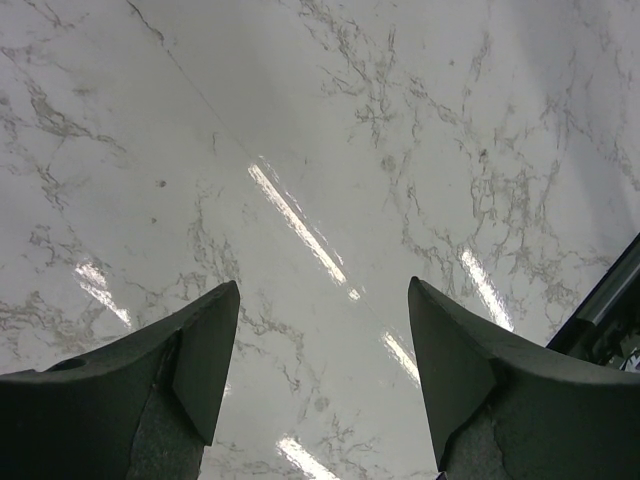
**Is the spot at pixel column 102, row 32 nearer to the point the photo was taken from than the glossy desk seen at column 300, row 120? Return a boolean.**
True

**Estimate the distance between the camera and the spot at pixel column 391, row 91. Round it. Don't use digits.**
Twenty-nine centimetres

**If I'm looking through this camera, how far away is the spot at pixel column 210, row 207? Round it. Don't use digits.**
Twenty-five centimetres

**depth from camera for the spot at pixel column 173, row 358
Round it. Don't use digits.**
Nine centimetres

**So is the spot at pixel column 562, row 225 further from the camera than 30 centimetres, would you say? Return a boolean.**
True

**I want to know how far the spot at pixel column 391, row 91 is from the spot at pixel column 210, row 207. Round it. Don't use digits.**
Sixteen centimetres

